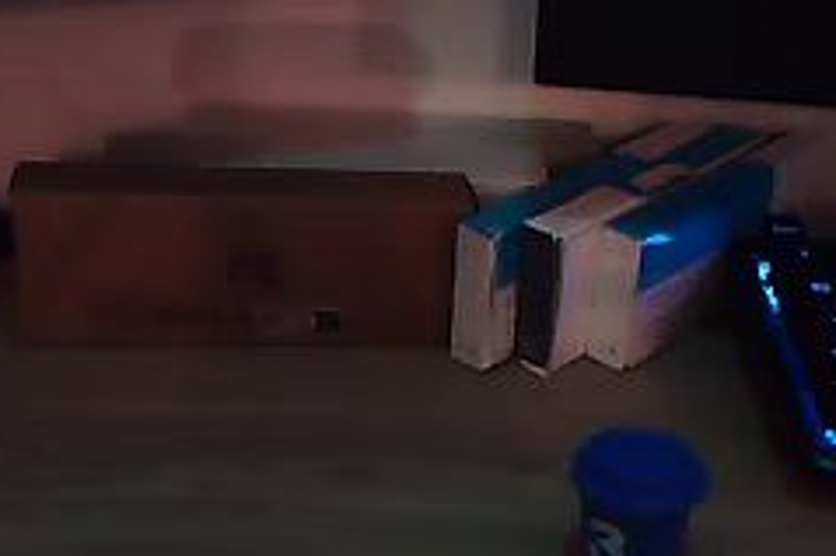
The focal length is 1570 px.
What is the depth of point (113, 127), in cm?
57.9
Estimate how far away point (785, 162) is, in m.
0.63
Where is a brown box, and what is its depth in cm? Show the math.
Position in the image: (148, 257)
Edge pixels: (20, 251), (450, 261)
Apparent size = √((450 − 20)² + (261 − 251)²) = 430 px
Actual size ≈ 13.3 cm
Depth = focal length × actual size ÷ apparent size = 1570 × 13.3 ÷ 430 = 48.6 cm
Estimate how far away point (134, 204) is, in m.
0.49
